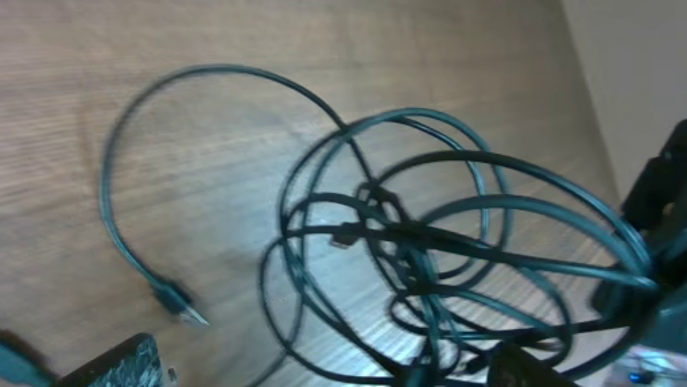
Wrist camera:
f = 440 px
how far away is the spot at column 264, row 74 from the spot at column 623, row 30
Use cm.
67.6

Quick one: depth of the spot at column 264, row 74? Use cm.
30.0

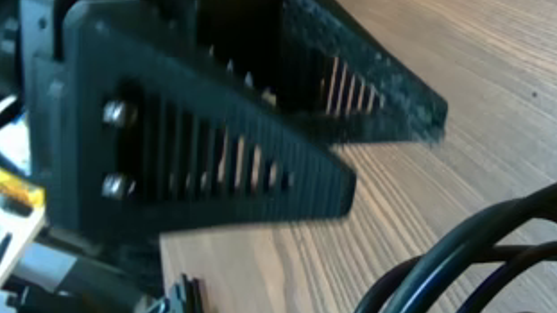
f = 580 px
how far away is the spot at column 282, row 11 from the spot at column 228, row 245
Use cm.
41.5

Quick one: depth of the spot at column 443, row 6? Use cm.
48.6

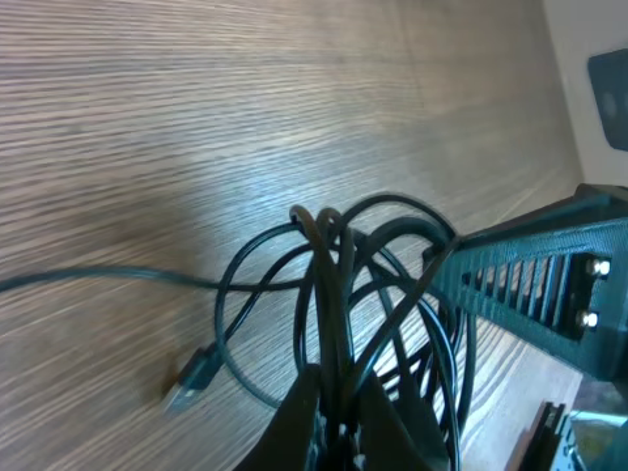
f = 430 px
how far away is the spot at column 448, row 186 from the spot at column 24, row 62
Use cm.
30.1

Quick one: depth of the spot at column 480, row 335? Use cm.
37.1

